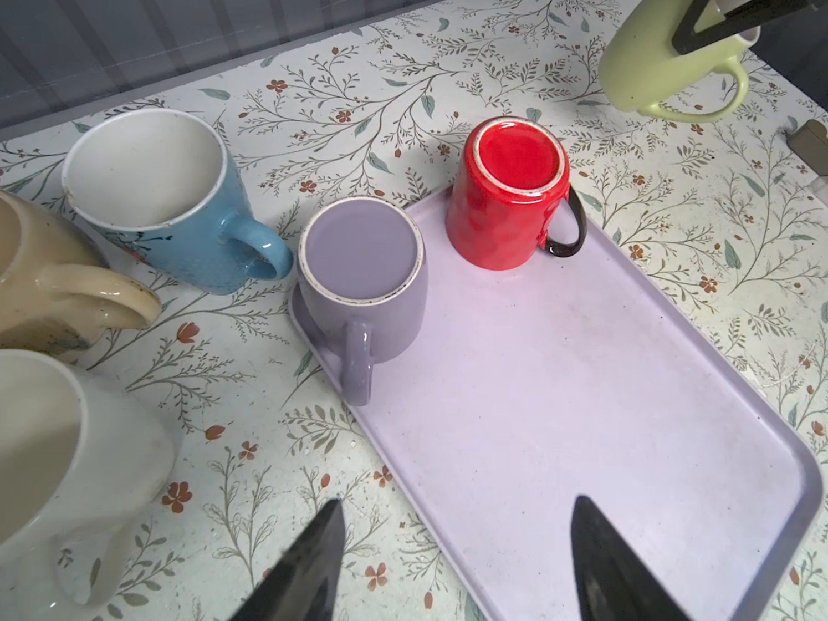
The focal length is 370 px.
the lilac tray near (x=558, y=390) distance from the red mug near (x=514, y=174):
159 millimeters
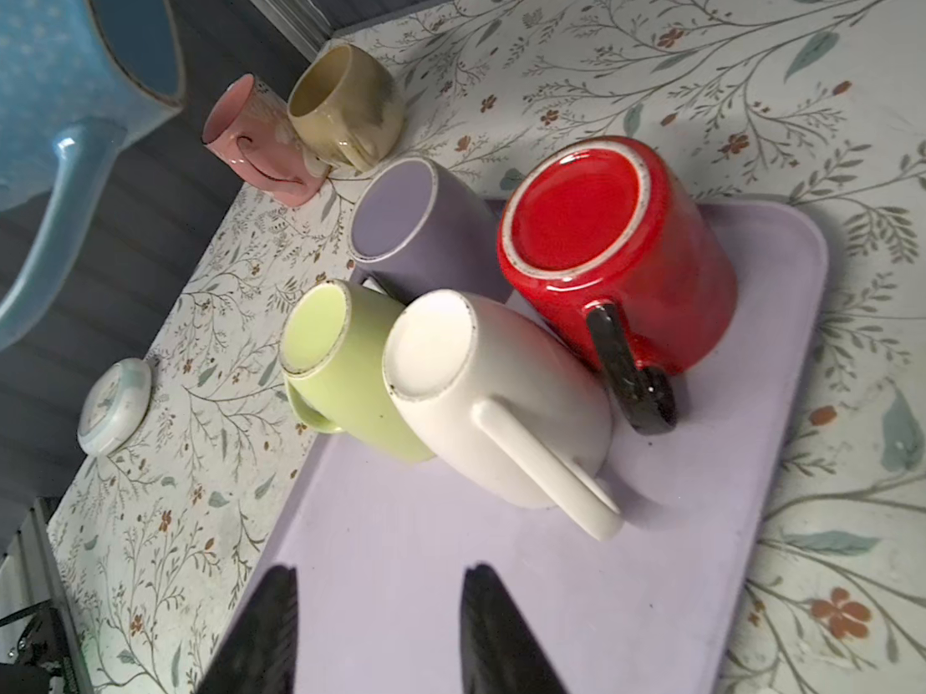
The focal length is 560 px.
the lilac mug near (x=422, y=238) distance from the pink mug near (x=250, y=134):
297 millimeters
